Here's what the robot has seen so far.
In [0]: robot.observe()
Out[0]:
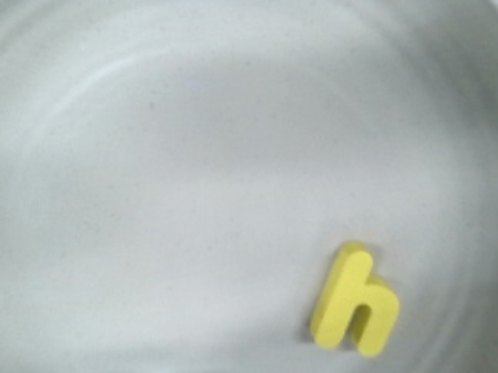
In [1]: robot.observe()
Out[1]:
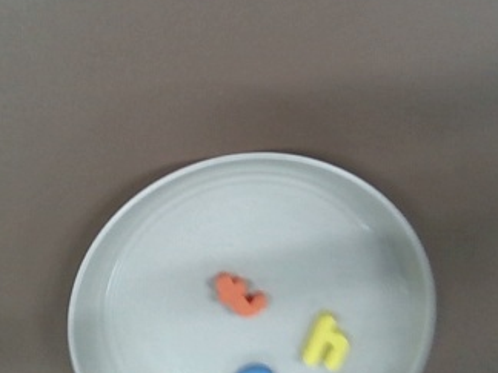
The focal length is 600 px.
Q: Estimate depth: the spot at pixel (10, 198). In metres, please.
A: 0.308 m
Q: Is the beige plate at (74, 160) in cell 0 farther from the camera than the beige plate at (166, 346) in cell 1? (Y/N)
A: N
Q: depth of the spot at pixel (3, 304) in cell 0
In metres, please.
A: 0.175 m
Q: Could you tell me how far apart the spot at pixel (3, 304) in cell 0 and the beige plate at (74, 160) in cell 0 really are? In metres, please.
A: 0.050 m
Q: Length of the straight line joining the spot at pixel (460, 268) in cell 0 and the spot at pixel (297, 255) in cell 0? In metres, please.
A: 0.049 m
